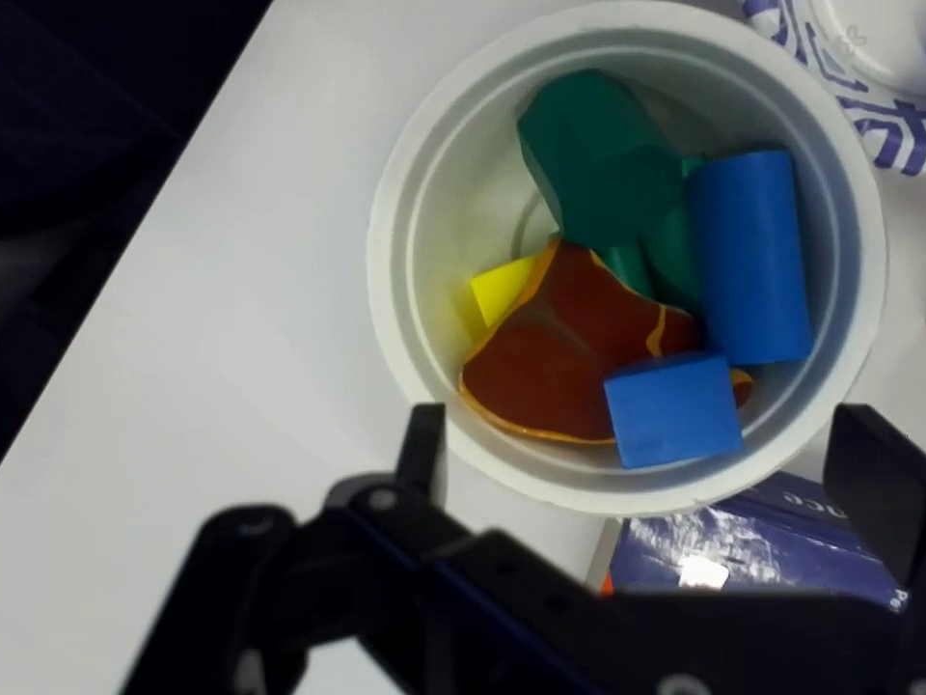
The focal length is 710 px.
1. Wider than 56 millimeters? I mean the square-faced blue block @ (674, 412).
No.
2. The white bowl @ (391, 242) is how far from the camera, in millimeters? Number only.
221
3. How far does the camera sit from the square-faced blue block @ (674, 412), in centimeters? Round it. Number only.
22
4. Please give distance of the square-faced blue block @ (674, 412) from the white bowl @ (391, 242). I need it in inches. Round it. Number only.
4
